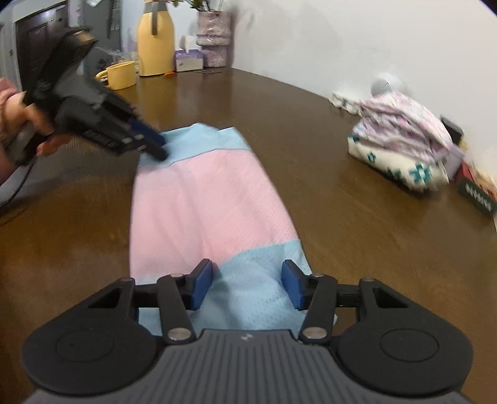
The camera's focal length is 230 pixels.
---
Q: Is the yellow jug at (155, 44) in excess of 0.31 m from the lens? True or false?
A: True
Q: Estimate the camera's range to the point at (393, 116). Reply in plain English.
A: By my estimate, the point at (393, 116) is 0.243 m from the camera.
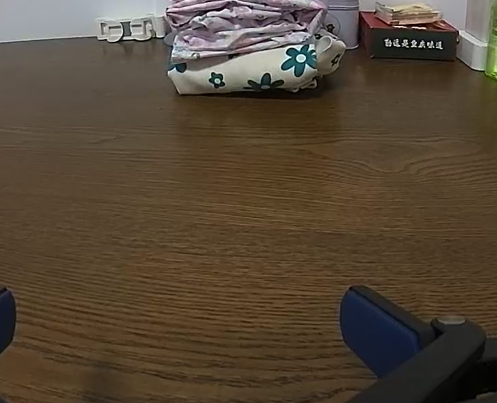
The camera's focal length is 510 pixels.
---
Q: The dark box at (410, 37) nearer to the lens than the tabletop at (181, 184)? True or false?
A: False
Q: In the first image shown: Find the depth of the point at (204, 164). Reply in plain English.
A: Measured from the camera, the point at (204, 164) is 0.249 m away.
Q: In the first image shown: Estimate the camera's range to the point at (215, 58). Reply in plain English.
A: The photo places the point at (215, 58) at a depth of 0.752 m.
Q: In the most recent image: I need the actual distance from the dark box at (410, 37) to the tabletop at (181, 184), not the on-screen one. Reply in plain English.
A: The distance separating the dark box at (410, 37) and the tabletop at (181, 184) is roughly 0.362 m.
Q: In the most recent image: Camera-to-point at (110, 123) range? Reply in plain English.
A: From the lens, the point at (110, 123) is about 0.422 m away.
